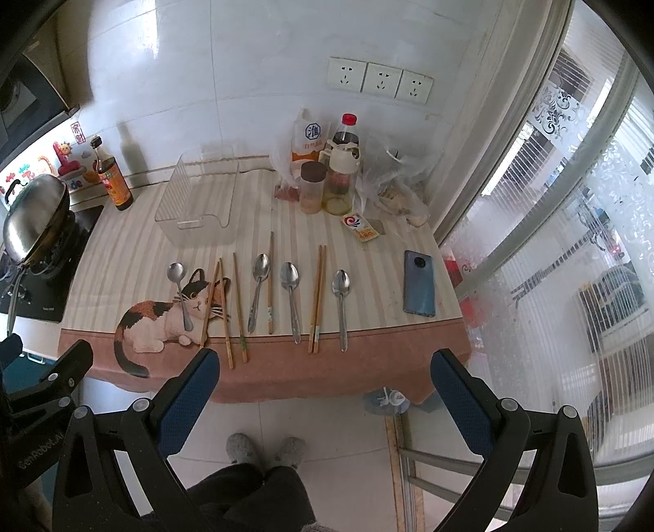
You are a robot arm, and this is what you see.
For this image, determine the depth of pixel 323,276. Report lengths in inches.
around 19.7 in

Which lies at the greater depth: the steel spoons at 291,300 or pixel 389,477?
pixel 389,477

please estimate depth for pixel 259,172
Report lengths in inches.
around 25.1 in

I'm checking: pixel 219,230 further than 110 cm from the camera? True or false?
false

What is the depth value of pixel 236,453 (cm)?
around 83.2 cm

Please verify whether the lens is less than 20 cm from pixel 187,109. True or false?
false

